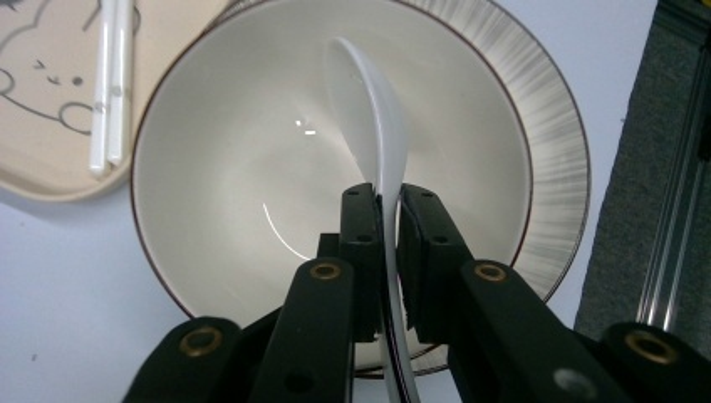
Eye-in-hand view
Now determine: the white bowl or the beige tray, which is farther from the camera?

Looks like the beige tray.

